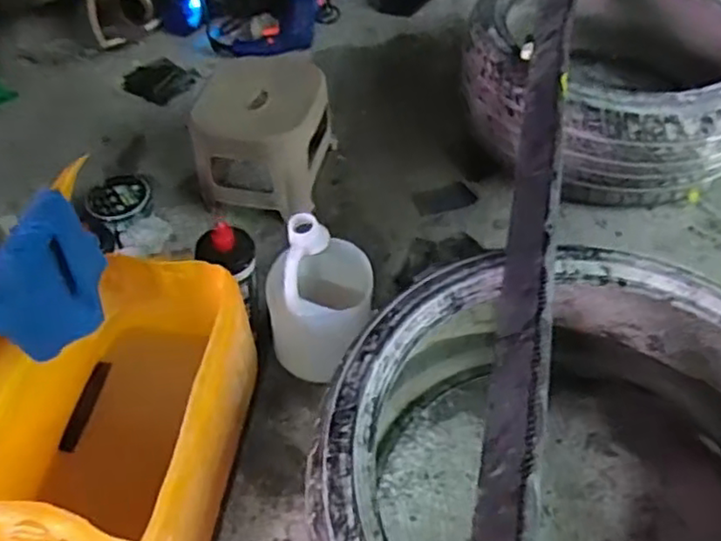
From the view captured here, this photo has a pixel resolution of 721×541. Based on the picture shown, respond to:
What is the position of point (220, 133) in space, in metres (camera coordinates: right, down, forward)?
(-0.245, -0.238, 1.156)

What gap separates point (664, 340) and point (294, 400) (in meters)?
0.56

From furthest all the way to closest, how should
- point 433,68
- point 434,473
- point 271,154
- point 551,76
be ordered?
point 433,68 > point 271,154 > point 551,76 > point 434,473

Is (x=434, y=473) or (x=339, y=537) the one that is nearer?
(x=339, y=537)

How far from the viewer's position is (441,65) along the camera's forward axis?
4.829ft

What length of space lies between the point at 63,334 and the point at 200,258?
0.864ft

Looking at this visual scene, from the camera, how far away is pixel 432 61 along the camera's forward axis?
1.49 metres

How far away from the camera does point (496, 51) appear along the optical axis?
1211mm

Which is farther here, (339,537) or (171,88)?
(171,88)

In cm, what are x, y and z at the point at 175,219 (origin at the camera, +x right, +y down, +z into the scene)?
(-33.4, -9.2, 119.7)

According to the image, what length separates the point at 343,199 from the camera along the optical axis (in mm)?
1294

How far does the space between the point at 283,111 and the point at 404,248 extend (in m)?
0.33

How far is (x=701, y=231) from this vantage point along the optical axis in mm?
1238

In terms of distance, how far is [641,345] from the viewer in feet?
3.27

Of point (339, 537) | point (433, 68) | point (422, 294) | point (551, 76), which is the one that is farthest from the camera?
point (433, 68)

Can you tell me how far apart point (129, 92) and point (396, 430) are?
1.01m

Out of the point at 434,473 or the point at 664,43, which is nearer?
the point at 434,473

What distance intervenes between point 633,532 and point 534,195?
0.46 m

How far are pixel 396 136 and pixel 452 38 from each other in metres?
0.32

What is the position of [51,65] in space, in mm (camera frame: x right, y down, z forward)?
(-734, -485, 1567)

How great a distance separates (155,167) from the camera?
1.38 meters

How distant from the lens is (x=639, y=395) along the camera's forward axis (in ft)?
3.28

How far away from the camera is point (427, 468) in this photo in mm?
941
